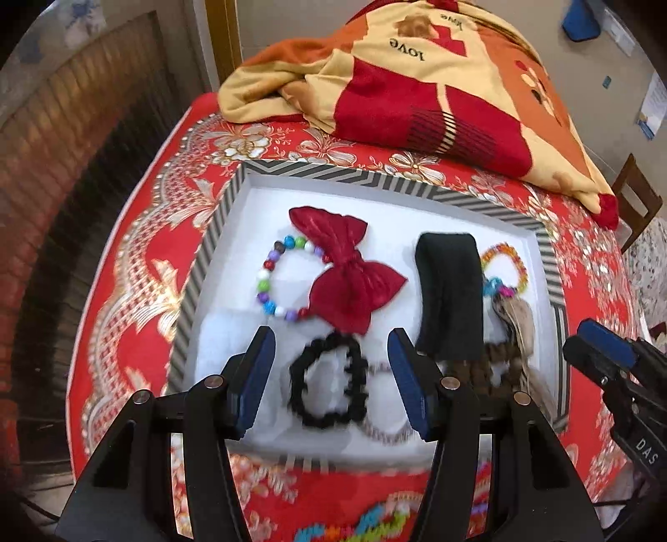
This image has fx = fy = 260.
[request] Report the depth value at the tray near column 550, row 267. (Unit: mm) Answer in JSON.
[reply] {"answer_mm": 201}
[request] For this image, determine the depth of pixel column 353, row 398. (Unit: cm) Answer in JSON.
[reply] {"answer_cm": 15.7}
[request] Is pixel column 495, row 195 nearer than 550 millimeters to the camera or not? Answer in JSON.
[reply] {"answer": true}
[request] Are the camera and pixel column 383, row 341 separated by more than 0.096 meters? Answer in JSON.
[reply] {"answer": true}
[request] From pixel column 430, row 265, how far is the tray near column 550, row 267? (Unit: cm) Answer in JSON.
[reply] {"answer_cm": 15.6}
